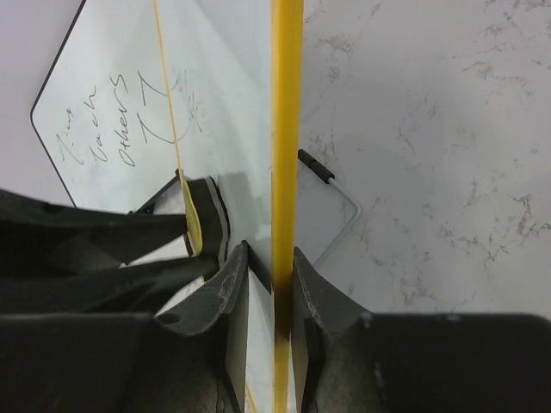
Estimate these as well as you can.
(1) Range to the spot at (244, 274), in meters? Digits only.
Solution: 0.111
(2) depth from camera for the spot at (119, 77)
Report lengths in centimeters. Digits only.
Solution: 48.5
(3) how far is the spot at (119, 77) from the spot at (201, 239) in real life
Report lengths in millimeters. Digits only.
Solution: 409
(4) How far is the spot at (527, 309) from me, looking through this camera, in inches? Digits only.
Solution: 6.7
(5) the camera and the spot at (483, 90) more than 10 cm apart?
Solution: yes
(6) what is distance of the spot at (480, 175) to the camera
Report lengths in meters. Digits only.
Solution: 0.210
